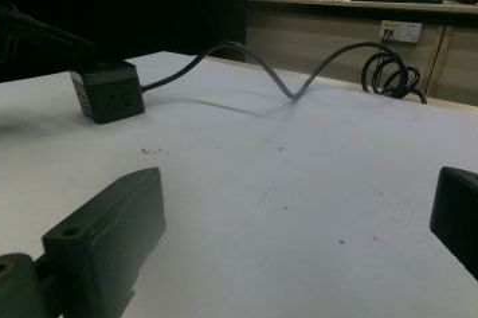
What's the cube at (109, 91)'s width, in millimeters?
67 mm

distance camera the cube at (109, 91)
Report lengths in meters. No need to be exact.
0.32 m, roughly.

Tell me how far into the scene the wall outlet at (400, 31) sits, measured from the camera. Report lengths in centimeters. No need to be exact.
It's roughly 127 cm from the lens.

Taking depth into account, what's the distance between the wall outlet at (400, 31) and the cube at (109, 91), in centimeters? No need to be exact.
roughly 131 cm

